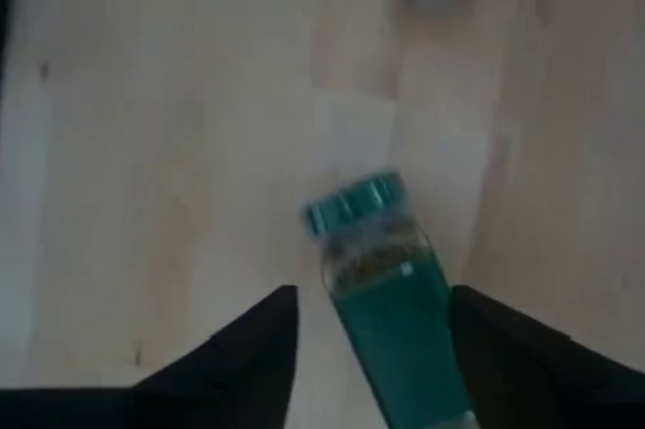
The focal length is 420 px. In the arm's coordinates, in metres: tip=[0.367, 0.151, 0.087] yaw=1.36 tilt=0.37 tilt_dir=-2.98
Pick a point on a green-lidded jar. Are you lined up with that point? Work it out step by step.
Green-lidded jar: at (386, 284)
Where the gripper would land: (379, 286)
Gap right in the picture ≈ 0.002 m
Gap up in the picture ≈ 0.000 m
Picture right, in the arm's axes = (cos(yaw), sin(yaw)) = (cos(1.36), sin(1.36)) = (0.209, 0.978)
Picture up, in the arm's axes = (-sin(yaw), cos(yaw)) = (-0.978, 0.209)
Move = gap right · picture right + gap up · picture up = 0.002 · (0.209, 0.978) + 0.000 · (-0.978, 0.209) = (0.000, 0.002) m
New position = tip + move = (0.367, 0.151) + (0.000, 0.002) = (0.367, 0.153) m
Distance to move = √(0.000² + 0.002²) = 0.002 m
Lined up (within 0.02 m)? 0.002 < 0.02, so yes
